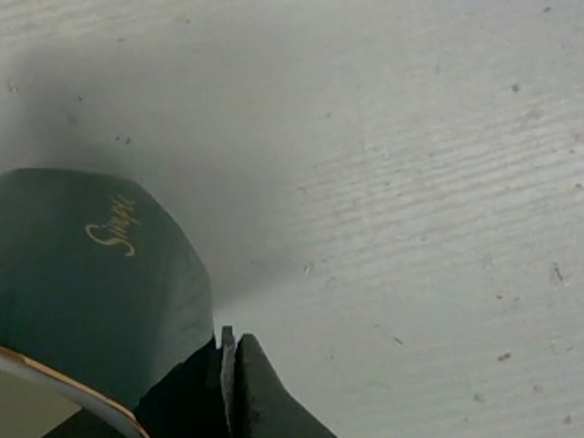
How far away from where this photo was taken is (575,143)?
200 millimetres

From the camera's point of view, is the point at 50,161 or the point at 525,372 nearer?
the point at 50,161

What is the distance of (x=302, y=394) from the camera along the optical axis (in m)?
0.219

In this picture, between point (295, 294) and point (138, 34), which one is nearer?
point (138, 34)

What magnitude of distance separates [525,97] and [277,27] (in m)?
0.070

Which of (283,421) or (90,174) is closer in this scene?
(283,421)

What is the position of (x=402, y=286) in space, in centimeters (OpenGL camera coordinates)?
(3.3, -2.0, -21.0)

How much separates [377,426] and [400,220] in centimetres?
6.9

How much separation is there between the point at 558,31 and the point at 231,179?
9.5 cm

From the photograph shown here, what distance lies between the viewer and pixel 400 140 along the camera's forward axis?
0.198 meters

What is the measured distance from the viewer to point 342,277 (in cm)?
20.8

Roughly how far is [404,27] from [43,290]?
0.125 metres

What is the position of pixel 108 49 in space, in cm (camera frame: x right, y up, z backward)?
(-5.0, 4.6, -18.7)

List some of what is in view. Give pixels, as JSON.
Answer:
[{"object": "dark green mug", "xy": [47, 256]}]

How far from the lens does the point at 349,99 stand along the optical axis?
0.636ft

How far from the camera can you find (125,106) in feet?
0.627

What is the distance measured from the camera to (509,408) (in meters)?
0.224

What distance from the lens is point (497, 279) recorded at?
0.211m
